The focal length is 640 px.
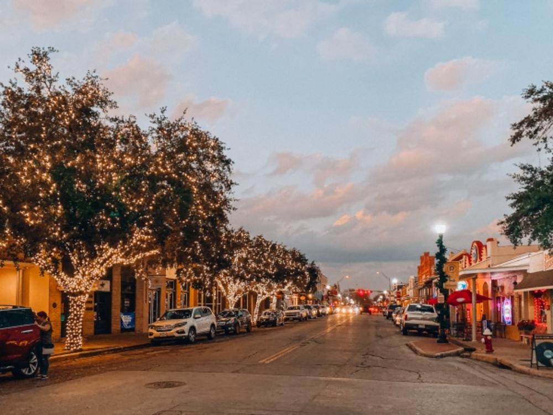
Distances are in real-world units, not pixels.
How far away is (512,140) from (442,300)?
1228 centimetres

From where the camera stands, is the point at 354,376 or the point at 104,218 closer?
the point at 354,376

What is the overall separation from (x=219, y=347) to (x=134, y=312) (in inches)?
602

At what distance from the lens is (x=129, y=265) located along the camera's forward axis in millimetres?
34688

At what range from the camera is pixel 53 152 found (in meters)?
21.4

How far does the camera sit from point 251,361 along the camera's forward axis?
18438mm

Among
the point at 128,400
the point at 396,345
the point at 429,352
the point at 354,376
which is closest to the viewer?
the point at 128,400

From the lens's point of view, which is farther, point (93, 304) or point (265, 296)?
point (265, 296)

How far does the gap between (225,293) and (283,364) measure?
32473 millimetres

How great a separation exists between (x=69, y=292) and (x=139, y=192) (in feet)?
15.7

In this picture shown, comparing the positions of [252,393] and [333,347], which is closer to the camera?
[252,393]

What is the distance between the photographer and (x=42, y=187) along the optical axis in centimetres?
2052

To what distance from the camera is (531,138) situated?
60.6 ft

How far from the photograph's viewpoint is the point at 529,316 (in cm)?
3120

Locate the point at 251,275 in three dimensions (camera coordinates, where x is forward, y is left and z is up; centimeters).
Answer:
(4994, 192, -532)

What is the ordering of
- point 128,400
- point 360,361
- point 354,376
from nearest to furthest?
point 128,400, point 354,376, point 360,361

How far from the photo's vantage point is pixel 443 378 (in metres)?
15.4

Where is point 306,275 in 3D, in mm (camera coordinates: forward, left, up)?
(71938, -3385, -7670)

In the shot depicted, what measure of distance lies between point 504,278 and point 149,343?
2068cm

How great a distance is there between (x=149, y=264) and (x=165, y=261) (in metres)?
2.33

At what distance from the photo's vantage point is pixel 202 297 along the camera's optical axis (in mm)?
53250

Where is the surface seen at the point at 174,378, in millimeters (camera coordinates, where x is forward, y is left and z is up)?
(14336, 2284, -3831)

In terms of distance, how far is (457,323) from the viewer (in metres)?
34.7
